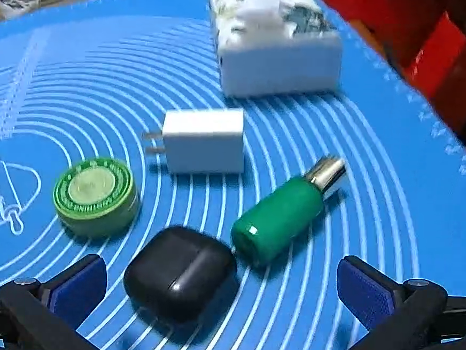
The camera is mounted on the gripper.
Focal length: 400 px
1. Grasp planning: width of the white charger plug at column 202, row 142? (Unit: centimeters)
Around 4.7cm, I'd say.
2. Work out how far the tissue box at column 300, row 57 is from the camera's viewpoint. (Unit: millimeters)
It's roughly 282mm from the lens.
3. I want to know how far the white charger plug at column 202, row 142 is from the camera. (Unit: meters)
Estimated at 0.228m.
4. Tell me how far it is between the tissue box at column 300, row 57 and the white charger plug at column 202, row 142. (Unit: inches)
Approximately 4.3in.
